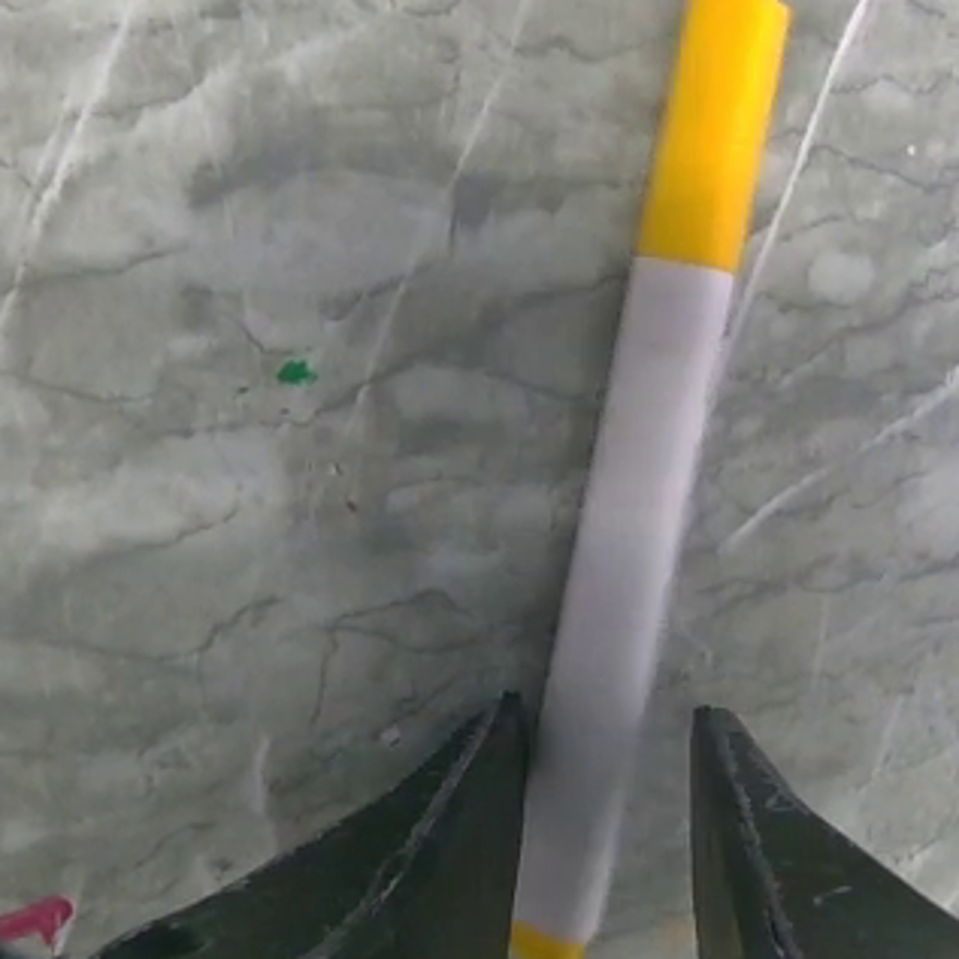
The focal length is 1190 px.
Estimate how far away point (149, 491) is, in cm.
12.6
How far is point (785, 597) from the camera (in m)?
0.17
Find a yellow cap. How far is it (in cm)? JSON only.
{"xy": [721, 89], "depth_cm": 13.4}
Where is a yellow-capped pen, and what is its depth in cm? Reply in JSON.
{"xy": [694, 231], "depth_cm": 13.6}
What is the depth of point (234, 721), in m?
0.14
